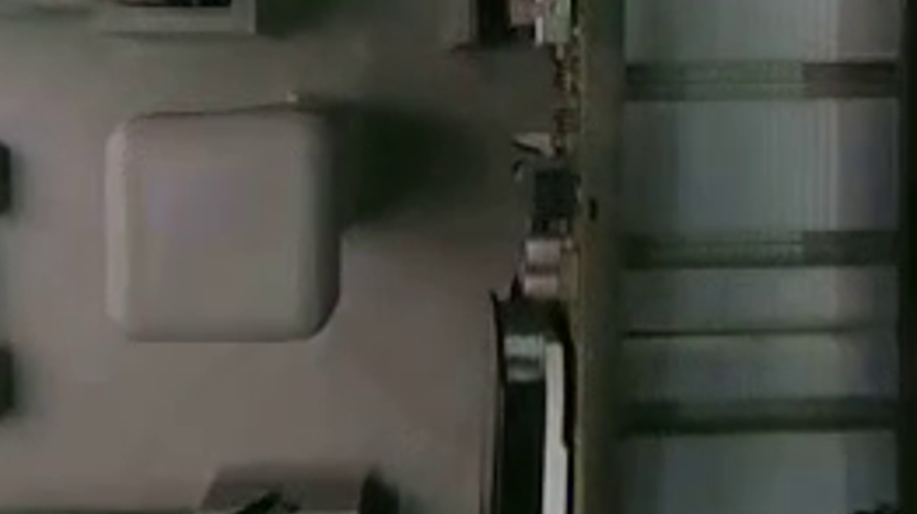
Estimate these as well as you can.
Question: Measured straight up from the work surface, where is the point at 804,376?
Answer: 0 centimeters

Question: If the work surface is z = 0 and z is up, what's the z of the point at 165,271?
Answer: 15 centimeters

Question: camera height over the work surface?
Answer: 32 centimeters

